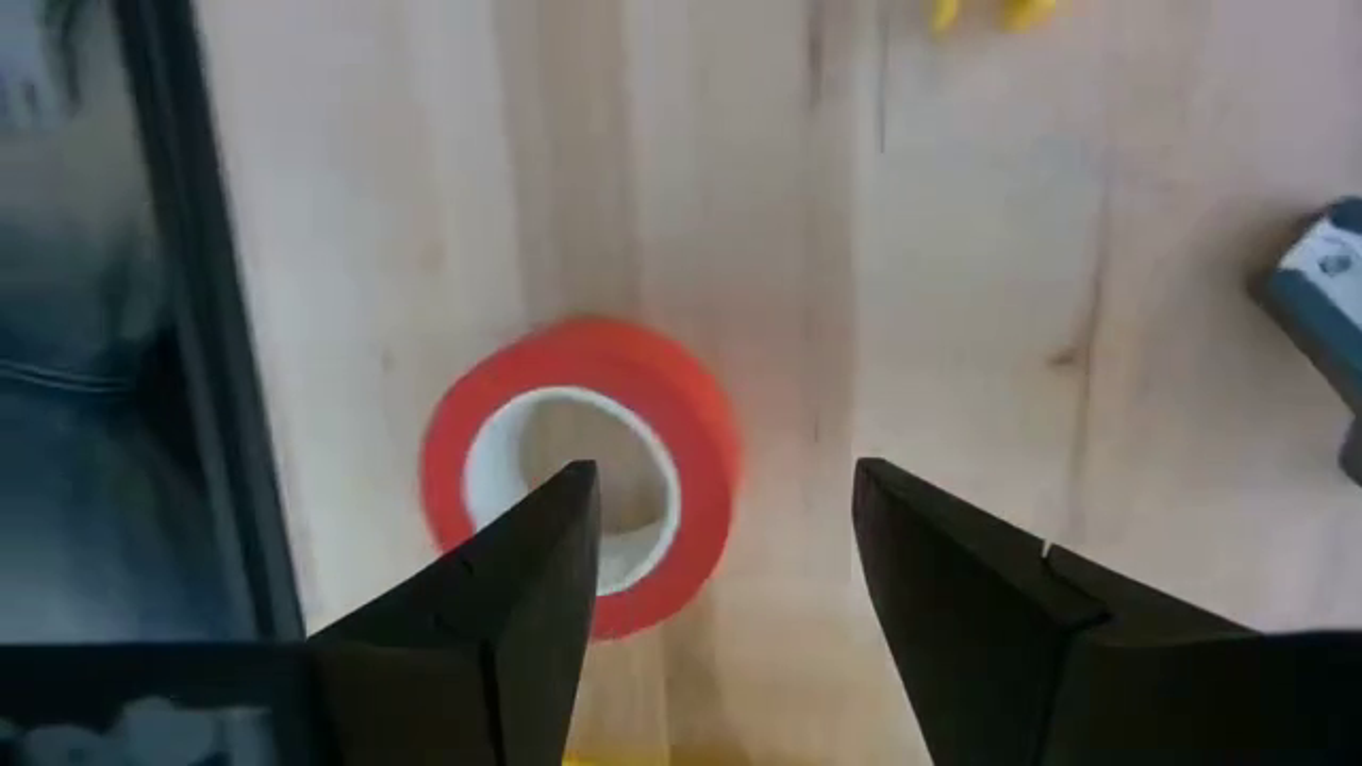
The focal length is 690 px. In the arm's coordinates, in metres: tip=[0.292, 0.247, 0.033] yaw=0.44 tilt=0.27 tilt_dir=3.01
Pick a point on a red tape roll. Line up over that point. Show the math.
Red tape roll: at (709, 452)
Spot straight below the gripper: (768, 432)
Error right in the picture ≈ -0.008 m
Error up in the picture ≈ 0.002 m
Picture right, in the arm's axes = (cos(yaw), sin(yaw)) = (cos(0.44), sin(0.44)) = (0.905, 0.426)
Picture up, in the arm's axes = (-sin(yaw), cos(yaw)) = (-0.426, 0.905)
Move = error right × picture right + error up × picture up = -0.008 × (0.905, 0.426) + 0.002 × (-0.426, 0.905) = (-0.008, -0.002) m
Goal = tip + move = (0.292, 0.247) + (-0.008, -0.002) = (0.284, 0.245) m
Distance to move = √((-0.008)² + (-0.002)²) = 0.008 m
Lined up before moving (within 0.02 m)? 0.008 < 0.02, so yes
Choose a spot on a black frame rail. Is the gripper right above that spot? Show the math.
Black frame rail: at (213, 320)
Spot straight below the gripper: (768, 432)
Error right in the picture ≈ -0.129 m
Error up in the picture ≈ 0.021 m
Picture right, in the arm's axes = (cos(yaw), sin(yaw)) = (cos(0.44), sin(0.44)) = (0.905, 0.426)
Picture up, in the arm's axes = (-sin(yaw), cos(yaw)) = (-0.426, 0.905)
Move = error right × picture right + error up × picture up = -0.129 × (0.905, 0.426) + 0.021 × (-0.426, 0.905) = (-0.126, -0.036) m
Goal = tip + move = (0.292, 0.247) + (-0.126, -0.036) = (0.166, 0.211) m
Distance to move = √((-0.126)² + (-0.036)²) = 0.131 m
Lined up (within 0.02 m)? 0.131 ≥ 0.02, so no
